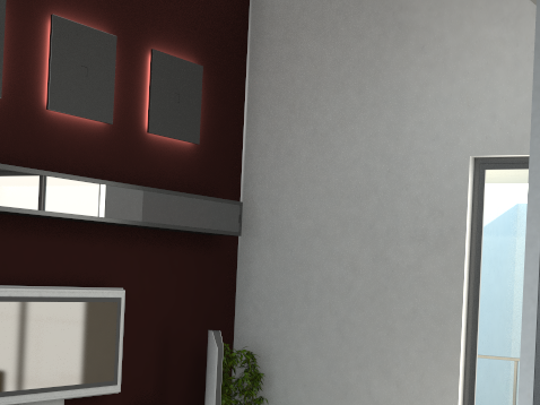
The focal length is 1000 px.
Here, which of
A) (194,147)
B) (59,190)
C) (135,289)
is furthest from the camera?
(194,147)

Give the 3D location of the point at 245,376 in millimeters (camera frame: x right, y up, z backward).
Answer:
(-210, -1498, -8595)

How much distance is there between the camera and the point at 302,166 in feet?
29.7

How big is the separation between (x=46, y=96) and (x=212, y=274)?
246cm

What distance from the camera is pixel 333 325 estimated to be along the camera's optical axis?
8.73 meters

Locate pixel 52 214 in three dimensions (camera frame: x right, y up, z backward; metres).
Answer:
(-1.48, -0.09, -6.93)

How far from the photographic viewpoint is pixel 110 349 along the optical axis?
7564 millimetres

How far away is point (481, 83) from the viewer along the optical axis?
8185 mm

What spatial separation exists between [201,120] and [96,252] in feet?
5.71

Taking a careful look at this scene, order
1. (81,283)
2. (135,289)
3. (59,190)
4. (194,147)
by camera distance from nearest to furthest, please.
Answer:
(59,190), (81,283), (135,289), (194,147)

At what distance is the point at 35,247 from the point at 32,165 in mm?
575

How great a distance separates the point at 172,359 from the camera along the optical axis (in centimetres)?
850

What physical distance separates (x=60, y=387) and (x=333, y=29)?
13.0 ft

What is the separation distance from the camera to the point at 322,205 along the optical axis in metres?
8.89

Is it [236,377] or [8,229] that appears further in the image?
[236,377]

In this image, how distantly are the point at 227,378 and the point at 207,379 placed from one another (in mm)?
392

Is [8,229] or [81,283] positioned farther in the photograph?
[81,283]

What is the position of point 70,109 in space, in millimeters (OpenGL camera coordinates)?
(-1445, 671, -7440)

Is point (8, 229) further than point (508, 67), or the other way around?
point (508, 67)

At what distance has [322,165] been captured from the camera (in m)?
8.93

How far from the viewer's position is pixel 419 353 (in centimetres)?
826

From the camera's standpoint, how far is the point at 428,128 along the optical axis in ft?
27.6

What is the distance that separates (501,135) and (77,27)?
3389 millimetres
